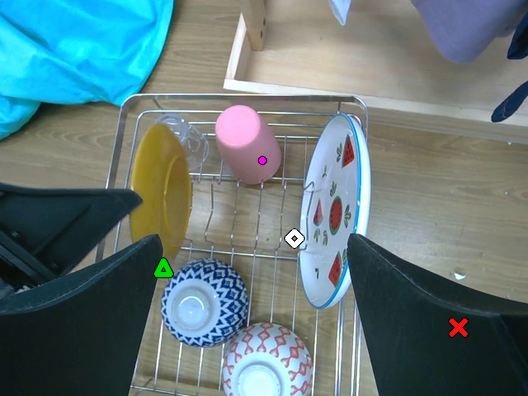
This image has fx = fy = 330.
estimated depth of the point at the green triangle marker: 19.0 inches
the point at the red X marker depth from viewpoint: 2.5 inches
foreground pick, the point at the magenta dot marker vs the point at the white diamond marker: The point at the magenta dot marker
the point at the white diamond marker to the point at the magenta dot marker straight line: 5.1 inches
